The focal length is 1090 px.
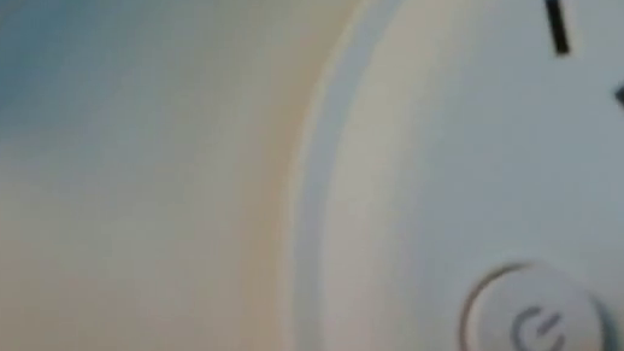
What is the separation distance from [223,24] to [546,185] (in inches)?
2.07

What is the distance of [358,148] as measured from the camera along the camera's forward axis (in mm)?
125

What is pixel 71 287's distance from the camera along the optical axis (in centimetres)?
14.6

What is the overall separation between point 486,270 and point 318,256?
1.9 centimetres

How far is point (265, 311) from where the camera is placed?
0.483 feet

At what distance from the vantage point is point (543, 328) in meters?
0.119

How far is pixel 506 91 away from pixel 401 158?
0.047ft

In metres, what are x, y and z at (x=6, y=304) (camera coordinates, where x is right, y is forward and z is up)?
(-0.039, 0.145, -0.017)

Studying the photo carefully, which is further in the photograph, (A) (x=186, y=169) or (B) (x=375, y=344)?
(A) (x=186, y=169)

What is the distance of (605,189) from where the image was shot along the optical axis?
4.83 inches

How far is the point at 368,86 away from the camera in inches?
4.96

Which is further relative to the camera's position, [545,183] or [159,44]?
[159,44]

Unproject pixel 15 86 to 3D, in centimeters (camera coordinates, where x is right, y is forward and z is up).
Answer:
(-3.9, 14.8, 1.2)

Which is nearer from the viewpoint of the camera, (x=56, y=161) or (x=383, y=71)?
(x=383, y=71)

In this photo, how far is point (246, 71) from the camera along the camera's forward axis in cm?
15.0

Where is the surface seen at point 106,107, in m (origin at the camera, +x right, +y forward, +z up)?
(-0.027, 0.148, 0.009)

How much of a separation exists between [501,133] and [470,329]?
23 millimetres

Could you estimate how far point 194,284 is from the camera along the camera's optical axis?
0.147 m

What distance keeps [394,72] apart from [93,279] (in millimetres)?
50

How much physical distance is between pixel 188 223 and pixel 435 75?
0.139 feet

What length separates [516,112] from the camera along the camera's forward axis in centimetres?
12.4
